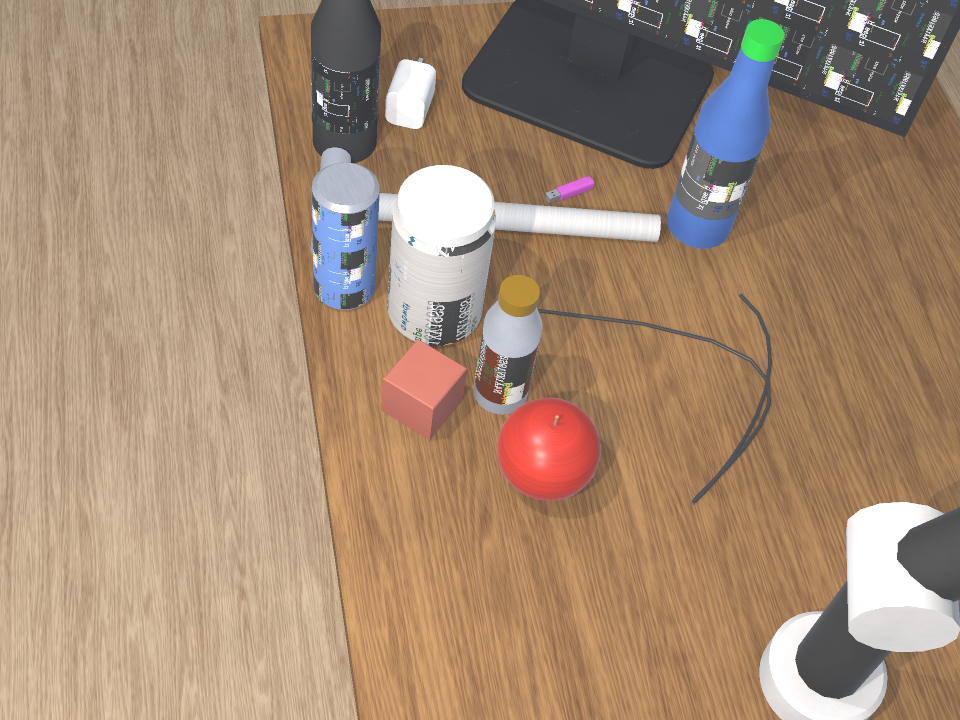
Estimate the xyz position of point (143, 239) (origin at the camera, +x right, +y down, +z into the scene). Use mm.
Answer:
(-506, -181, 2008)

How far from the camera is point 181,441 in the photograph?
5.962 feet

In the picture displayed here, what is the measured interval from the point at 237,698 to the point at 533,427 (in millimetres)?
788

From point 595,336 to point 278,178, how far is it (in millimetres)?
1071

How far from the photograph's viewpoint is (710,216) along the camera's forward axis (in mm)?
1182

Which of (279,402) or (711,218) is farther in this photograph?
(279,402)

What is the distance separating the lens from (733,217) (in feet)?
3.93

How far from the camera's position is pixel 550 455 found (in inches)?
39.34

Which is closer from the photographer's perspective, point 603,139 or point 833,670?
point 833,670

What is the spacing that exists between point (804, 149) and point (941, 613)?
0.62m

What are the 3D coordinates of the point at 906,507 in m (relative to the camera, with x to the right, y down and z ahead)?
(0.266, 0.092, 0.832)

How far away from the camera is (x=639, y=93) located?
1312mm

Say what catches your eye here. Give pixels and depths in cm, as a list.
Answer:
- bottle (509,346): 101.8 cm

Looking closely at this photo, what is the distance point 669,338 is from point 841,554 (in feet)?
0.77

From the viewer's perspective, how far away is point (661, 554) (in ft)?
3.40

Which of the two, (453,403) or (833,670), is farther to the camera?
(453,403)

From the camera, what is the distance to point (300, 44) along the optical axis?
1.32 metres

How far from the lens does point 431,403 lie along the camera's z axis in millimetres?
1039
